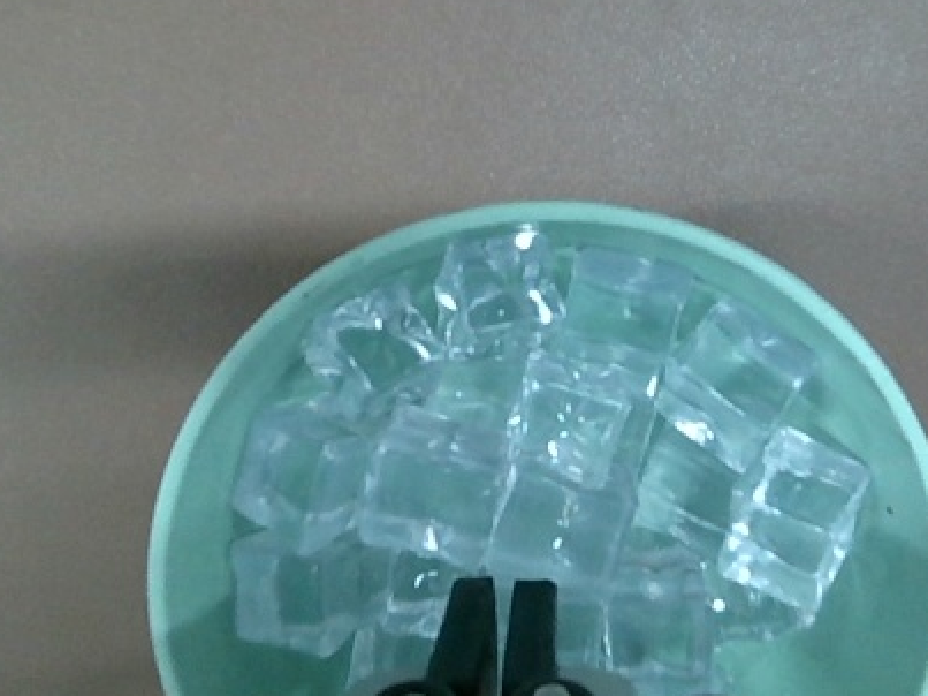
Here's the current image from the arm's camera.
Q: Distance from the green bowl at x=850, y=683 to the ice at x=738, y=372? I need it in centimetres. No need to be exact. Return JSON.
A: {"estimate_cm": 6}
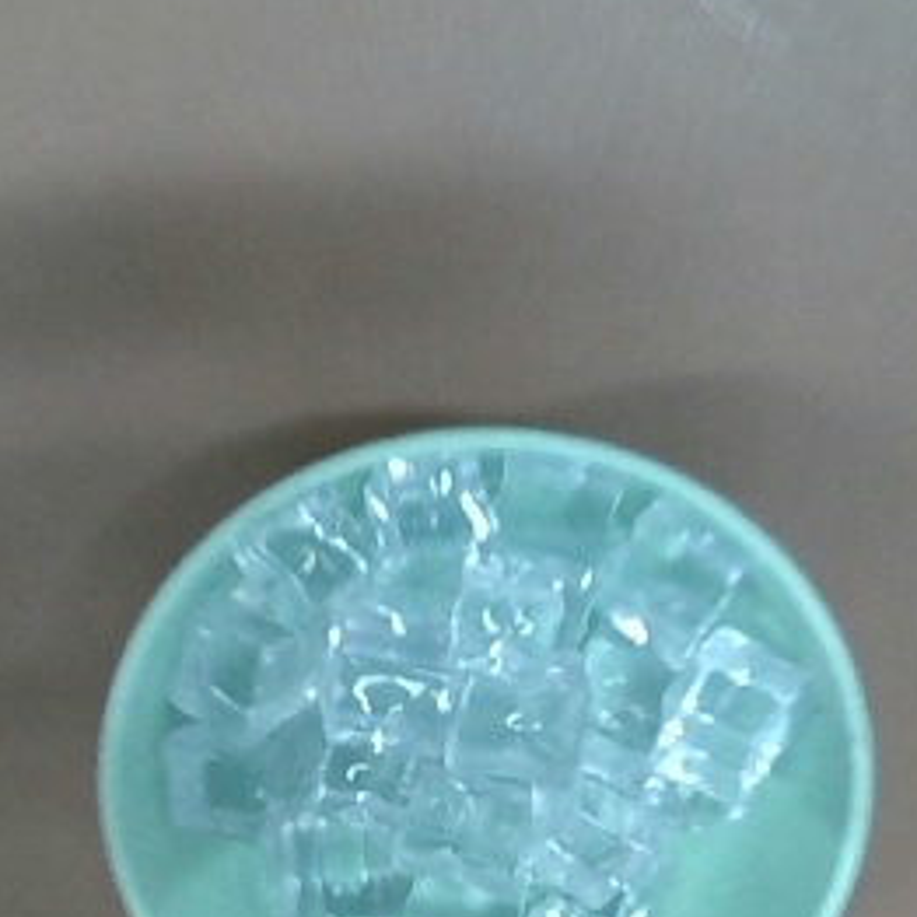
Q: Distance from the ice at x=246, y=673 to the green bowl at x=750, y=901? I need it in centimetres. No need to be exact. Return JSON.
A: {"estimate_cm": 10}
